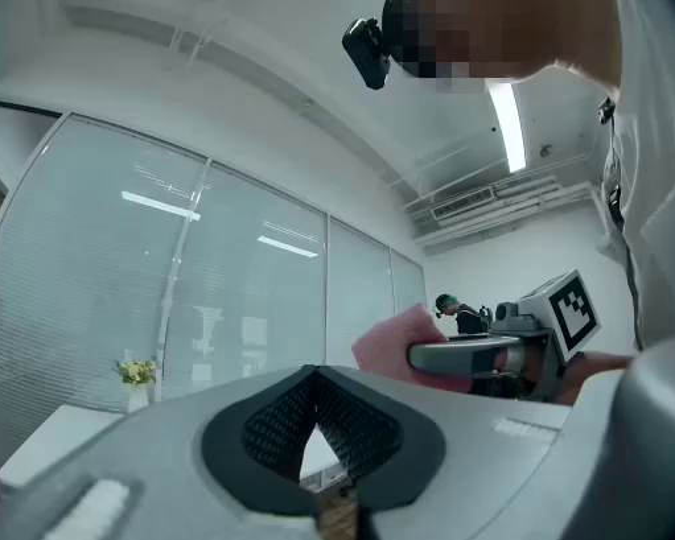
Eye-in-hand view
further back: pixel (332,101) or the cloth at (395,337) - pixel (332,101)
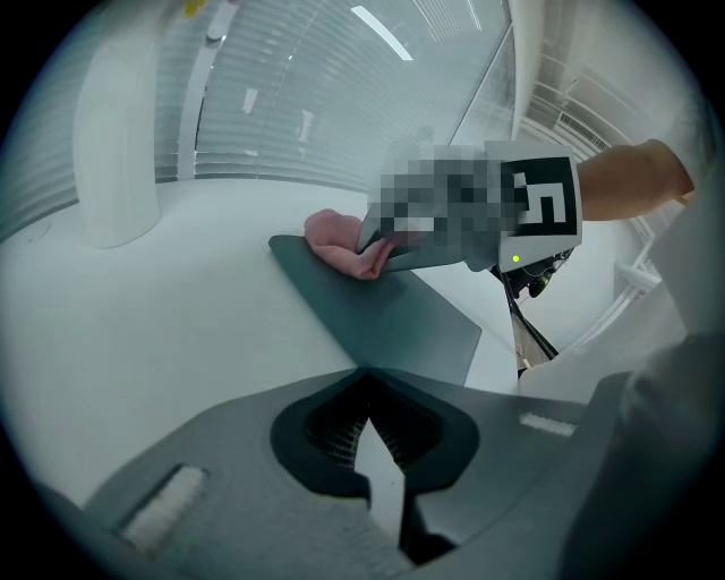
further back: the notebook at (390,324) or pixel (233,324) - the notebook at (390,324)
